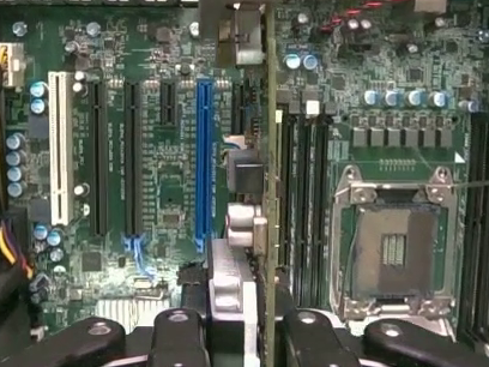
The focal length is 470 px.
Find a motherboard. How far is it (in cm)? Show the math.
Location: (137, 160)
Endpoints: (6, 158), (473, 149)
Apparent span = √((473 - 6)² + (158 - 149)²) = 467 px
Real span ≈ 27.3 cm
Depth = focal length × real span / apparent span = 470 × 27.3 / 467 = 27.5 cm
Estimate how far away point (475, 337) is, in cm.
28.4
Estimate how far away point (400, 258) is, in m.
0.285
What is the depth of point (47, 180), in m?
0.275
